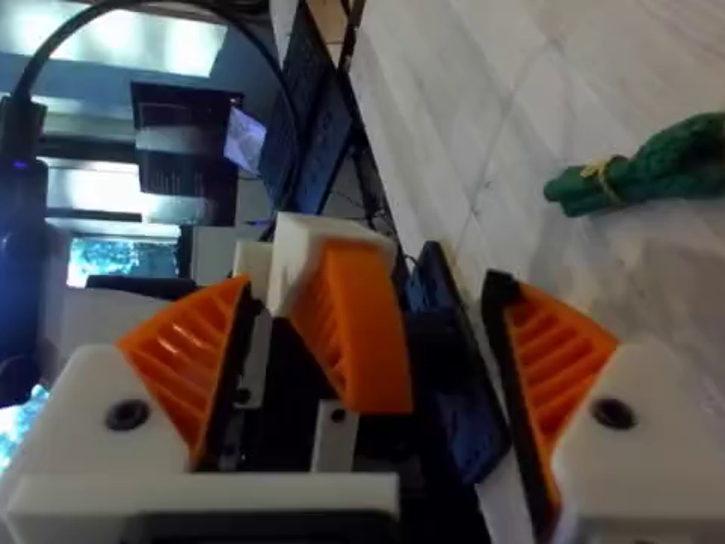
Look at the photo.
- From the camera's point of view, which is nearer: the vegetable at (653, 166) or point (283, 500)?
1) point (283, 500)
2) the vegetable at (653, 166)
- 1) point (283, 500)
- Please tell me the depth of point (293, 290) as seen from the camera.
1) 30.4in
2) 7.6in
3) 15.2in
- 2) 7.6in
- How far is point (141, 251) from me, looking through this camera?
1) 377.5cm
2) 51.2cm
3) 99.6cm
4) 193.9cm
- 1) 377.5cm
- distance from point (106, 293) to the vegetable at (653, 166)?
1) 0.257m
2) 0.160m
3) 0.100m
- 1) 0.257m
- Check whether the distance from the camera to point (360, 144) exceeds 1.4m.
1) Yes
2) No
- 2) No
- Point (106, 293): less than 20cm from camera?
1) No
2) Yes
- 1) No
